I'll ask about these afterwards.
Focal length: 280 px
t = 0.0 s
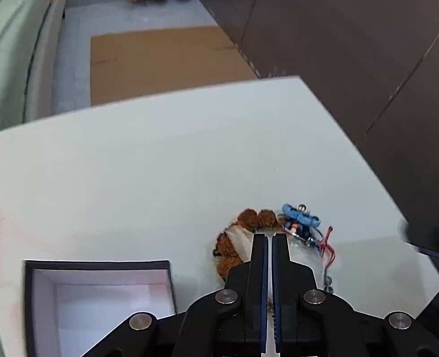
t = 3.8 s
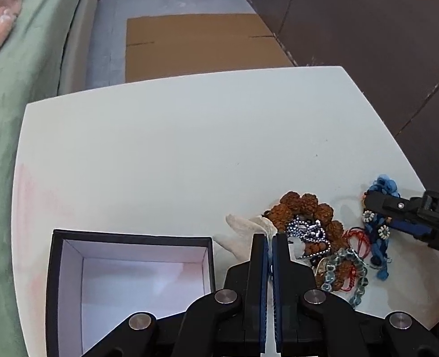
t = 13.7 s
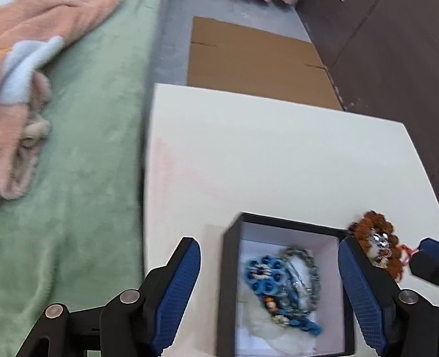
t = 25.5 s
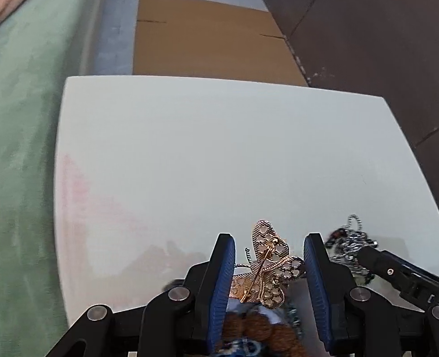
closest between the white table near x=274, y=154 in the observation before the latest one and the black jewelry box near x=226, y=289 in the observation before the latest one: the black jewelry box
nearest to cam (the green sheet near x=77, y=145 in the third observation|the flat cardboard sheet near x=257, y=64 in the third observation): the green sheet
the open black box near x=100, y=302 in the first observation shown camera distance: 7.4 inches
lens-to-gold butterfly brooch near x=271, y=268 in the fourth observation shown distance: 5.2 inches
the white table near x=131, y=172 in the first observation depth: 10.2 inches
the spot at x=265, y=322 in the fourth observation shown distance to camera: 5.9 inches
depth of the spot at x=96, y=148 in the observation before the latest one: 10.7 inches
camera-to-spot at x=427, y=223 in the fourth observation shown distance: 11.1 inches
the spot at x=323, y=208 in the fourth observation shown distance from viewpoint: 9.7 inches
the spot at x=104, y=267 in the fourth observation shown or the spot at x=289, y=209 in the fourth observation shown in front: the spot at x=104, y=267 in the fourth observation shown
